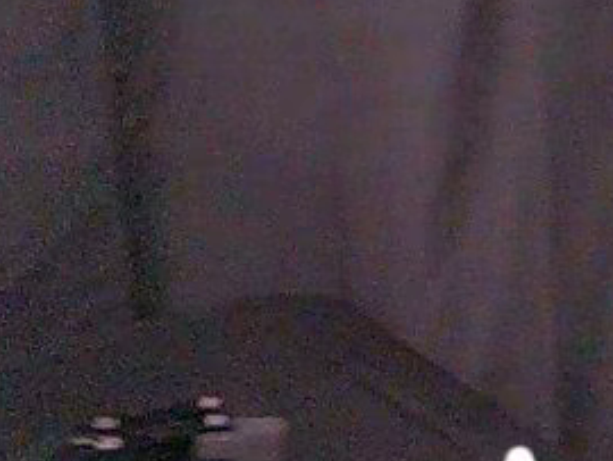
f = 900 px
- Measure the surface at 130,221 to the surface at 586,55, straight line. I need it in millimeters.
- Going straight from the surface at 130,221 to the surface at 586,55 covers 428 mm.
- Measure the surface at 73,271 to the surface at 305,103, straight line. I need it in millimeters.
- Going straight from the surface at 73,271 to the surface at 305,103 covers 239 mm.
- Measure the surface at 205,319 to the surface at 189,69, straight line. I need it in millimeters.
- Going straight from the surface at 205,319 to the surface at 189,69 covers 217 mm.
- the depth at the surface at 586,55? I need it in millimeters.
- The surface at 586,55 sits 783 mm from the camera.
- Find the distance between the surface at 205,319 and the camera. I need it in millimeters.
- Looking through the camera, the surface at 205,319 is about 811 mm away.
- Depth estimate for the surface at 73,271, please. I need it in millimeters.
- The picture puts the surface at 73,271 at a depth of 785 mm.
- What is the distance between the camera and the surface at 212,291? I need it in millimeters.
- Looking through the camera, the surface at 212,291 is about 836 mm away.
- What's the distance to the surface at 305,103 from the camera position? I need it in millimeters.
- The picture puts the surface at 305,103 at a depth of 795 mm.
